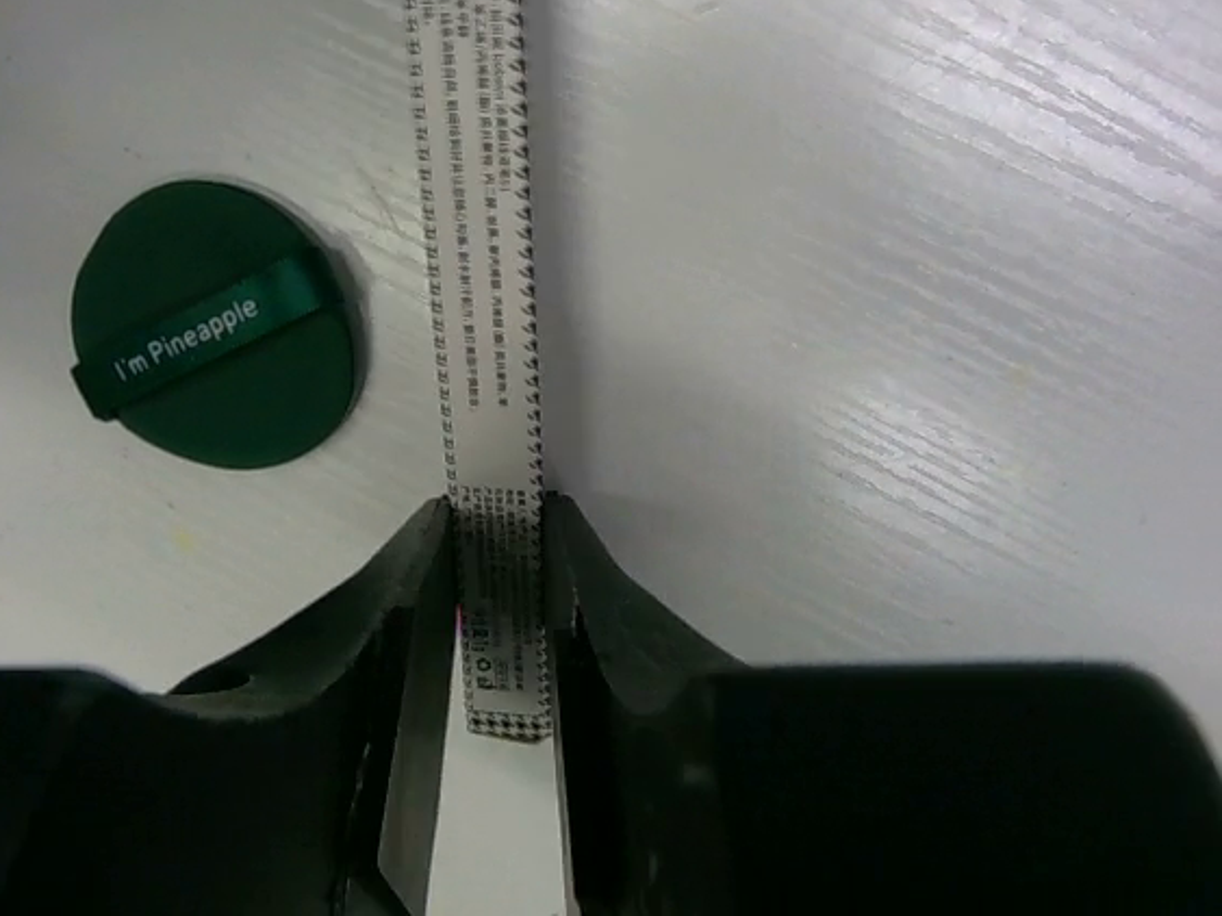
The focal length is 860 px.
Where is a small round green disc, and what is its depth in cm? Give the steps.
Position in the image: (211, 313)
Endpoints: (85, 258), (357, 394)
Apparent size = sqrt((357 - 85)^2 + (394 - 258)^2) = 304 px
True size: about 5.3 cm
Distance from the camera = focal length * true size / apparent size = 860 * 5.3 / 304 = 15.0 cm
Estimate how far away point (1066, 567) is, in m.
0.139
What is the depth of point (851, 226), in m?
0.127
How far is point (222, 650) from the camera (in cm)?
18.3
